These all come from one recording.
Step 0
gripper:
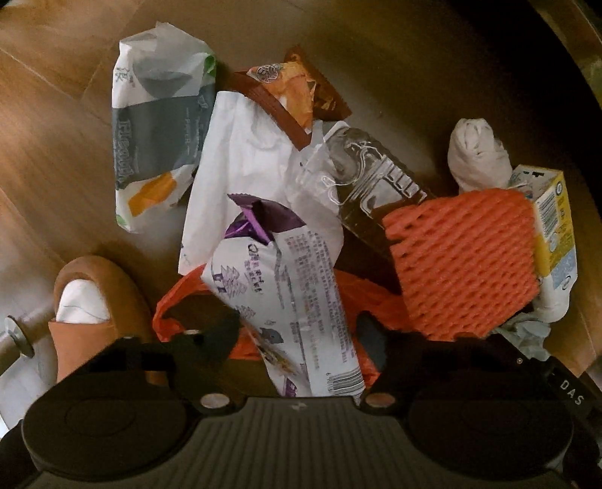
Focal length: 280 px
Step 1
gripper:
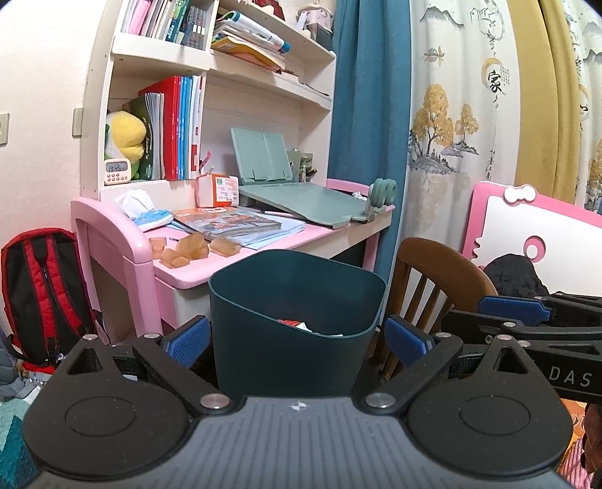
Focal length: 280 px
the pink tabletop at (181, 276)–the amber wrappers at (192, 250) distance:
0.066 m.
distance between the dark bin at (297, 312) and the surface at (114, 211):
0.389 m.
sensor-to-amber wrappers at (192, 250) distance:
0.419 m.
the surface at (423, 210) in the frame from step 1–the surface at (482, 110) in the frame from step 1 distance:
0.552 m.
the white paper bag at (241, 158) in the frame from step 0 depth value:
0.159 m.
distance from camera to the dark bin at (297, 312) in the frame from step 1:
0.527 m.
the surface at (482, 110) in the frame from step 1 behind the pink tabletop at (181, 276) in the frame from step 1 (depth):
0.573 m.
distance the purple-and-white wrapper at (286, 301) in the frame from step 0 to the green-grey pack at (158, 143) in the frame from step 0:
0.105 m.
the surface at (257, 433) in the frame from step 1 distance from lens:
0.045 m.
